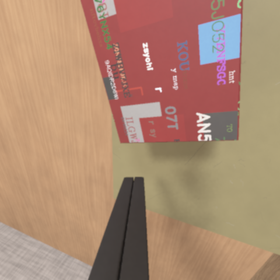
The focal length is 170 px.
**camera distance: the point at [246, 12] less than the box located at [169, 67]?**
no

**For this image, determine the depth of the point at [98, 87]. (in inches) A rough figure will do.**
8in

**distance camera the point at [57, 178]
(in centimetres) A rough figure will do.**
32cm

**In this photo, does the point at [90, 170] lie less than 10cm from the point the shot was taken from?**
no

